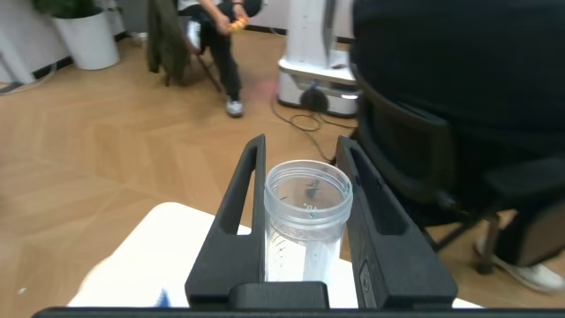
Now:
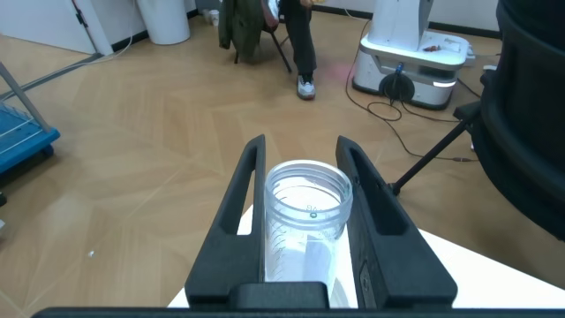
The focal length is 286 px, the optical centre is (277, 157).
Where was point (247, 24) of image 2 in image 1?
[174, 50]
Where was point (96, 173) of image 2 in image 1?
[24, 209]
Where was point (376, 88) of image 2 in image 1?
[297, 102]
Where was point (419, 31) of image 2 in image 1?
[326, 52]
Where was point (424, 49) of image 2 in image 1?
[332, 67]
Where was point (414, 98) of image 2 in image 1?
[330, 109]
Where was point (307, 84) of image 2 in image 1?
[235, 103]
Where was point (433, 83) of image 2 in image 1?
[342, 96]
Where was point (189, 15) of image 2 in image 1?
[117, 38]
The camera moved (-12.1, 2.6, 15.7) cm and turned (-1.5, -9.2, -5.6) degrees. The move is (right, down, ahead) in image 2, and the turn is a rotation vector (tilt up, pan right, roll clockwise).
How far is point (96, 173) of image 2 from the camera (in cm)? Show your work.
Same point in image 1: (24, 209)
Lens distortion: small
Without the rotation = (24, 209) rotated by (1.5, 9.2, 5.6) degrees = (94, 176)
Parallax in y = 176 - 173 = 3 px, too small to triangulate
Depth by eye ≈ 135.4 cm
